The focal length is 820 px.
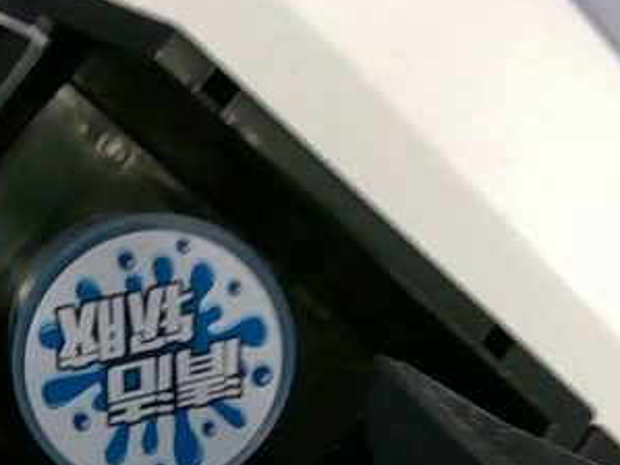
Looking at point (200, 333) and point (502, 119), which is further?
point (502, 119)

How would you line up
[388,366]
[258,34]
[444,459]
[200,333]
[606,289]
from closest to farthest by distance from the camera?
1. [444,459]
2. [388,366]
3. [200,333]
4. [258,34]
5. [606,289]

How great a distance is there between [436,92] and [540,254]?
6.8 cm

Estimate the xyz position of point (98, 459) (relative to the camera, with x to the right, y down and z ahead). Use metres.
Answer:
(-0.047, 0.051, 0.174)

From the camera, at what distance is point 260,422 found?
18.7cm

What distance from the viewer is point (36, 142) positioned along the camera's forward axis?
0.771 feet

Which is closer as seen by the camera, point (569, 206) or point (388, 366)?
point (388, 366)

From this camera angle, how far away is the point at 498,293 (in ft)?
0.96

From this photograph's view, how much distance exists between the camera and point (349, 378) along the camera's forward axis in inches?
10.47

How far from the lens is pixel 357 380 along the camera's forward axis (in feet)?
0.88

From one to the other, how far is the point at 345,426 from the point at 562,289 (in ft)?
0.31

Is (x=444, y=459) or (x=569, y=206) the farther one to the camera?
(x=569, y=206)

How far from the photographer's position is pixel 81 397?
0.567 feet

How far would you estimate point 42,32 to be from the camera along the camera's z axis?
0.20 m

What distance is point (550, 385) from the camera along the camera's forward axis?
0.21 metres

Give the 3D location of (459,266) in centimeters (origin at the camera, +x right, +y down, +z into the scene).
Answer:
(5.0, 1.2, 28.9)

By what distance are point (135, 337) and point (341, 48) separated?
0.14 m

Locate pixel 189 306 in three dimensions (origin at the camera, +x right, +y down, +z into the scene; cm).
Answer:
(-2.7, 1.7, 18.1)

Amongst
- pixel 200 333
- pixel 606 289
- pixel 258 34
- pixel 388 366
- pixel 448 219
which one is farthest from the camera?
pixel 606 289

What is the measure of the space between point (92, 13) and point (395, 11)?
12.2cm

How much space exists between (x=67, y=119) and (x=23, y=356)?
9.3 cm

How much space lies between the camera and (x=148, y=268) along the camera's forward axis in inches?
7.01

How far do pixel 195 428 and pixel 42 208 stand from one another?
9.2 cm
